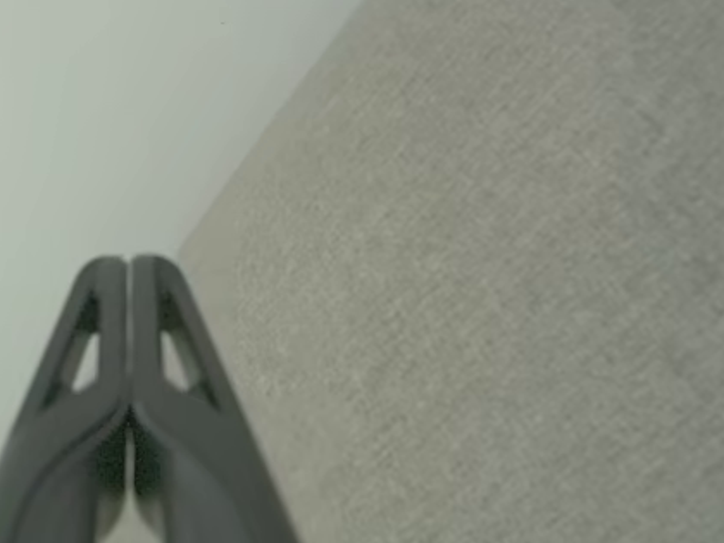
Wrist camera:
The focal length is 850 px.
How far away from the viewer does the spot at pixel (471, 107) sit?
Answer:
28.6 centimeters.
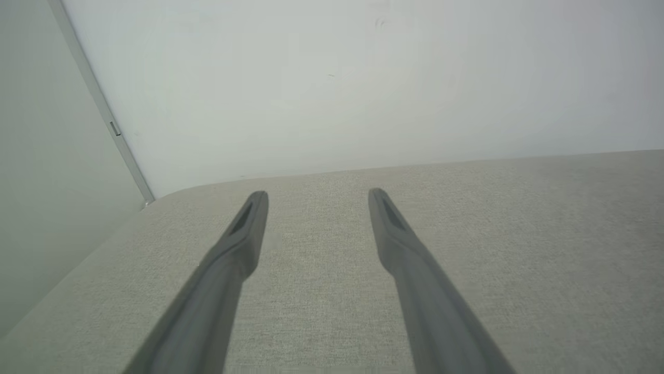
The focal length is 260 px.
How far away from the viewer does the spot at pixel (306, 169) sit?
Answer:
68.1 centimeters.
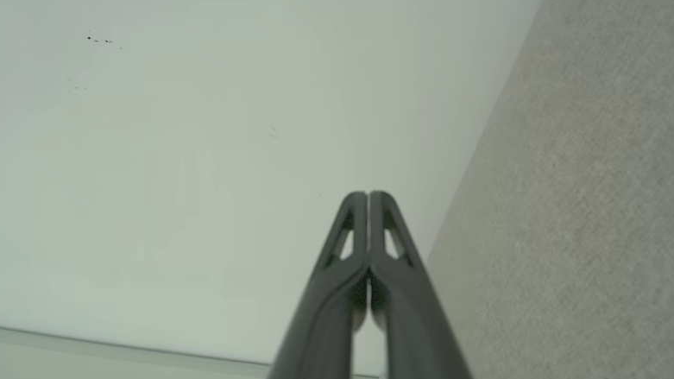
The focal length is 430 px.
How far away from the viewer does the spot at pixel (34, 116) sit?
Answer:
67.4 centimeters.
